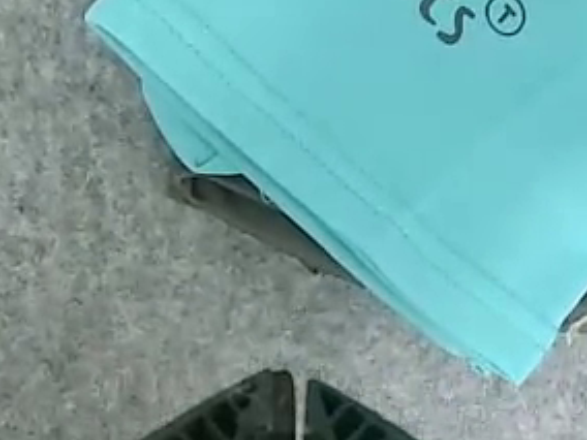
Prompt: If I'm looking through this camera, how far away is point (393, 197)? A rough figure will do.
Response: Point (393, 197) sits about 23 centimetres away.

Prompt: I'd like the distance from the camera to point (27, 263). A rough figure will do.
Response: I'd estimate 27 centimetres.

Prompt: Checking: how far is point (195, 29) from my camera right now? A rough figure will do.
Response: About 23 centimetres.

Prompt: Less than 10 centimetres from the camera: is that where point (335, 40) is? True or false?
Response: False.

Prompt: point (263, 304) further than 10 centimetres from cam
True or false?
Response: True.

